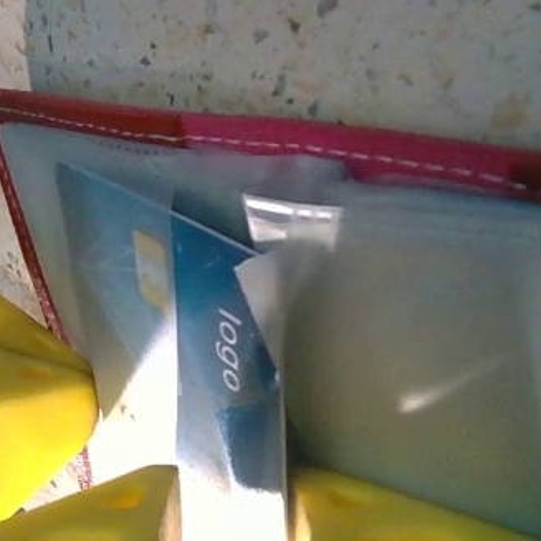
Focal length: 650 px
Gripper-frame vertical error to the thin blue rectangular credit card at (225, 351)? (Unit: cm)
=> 2.0 cm up.
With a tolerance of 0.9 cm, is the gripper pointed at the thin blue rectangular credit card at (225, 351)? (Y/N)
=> N.
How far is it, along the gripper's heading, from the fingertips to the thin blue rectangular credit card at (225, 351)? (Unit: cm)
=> Approx. 0.7 cm.
